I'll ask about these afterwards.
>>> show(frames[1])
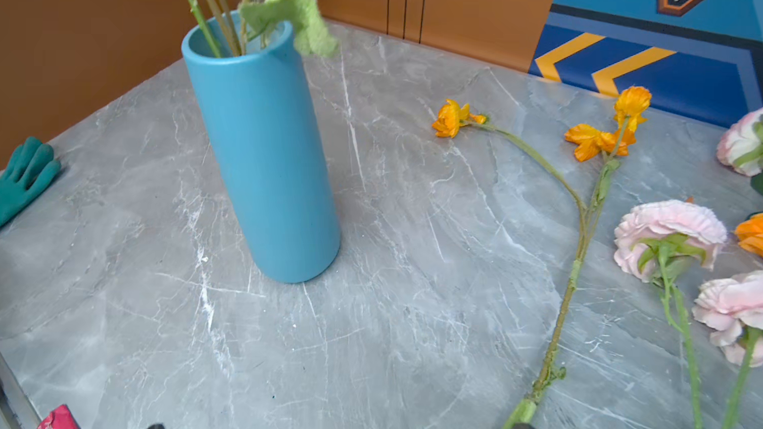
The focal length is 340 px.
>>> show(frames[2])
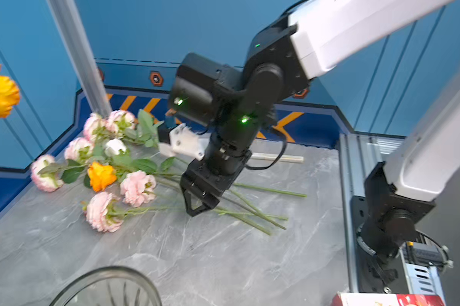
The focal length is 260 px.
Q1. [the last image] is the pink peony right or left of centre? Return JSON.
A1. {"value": "left"}

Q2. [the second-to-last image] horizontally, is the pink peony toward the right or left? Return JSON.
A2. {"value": "right"}

